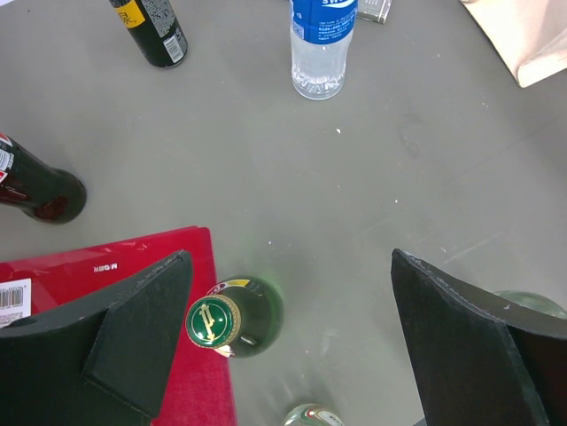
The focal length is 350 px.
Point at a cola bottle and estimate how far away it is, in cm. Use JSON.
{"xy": [46, 193], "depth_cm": 34.2}
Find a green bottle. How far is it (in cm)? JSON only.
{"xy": [236, 319], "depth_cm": 18.4}
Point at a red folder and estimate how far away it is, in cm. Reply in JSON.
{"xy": [199, 399], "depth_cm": 33.6}
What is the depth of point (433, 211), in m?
0.383
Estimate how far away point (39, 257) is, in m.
0.374
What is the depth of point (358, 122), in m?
0.413
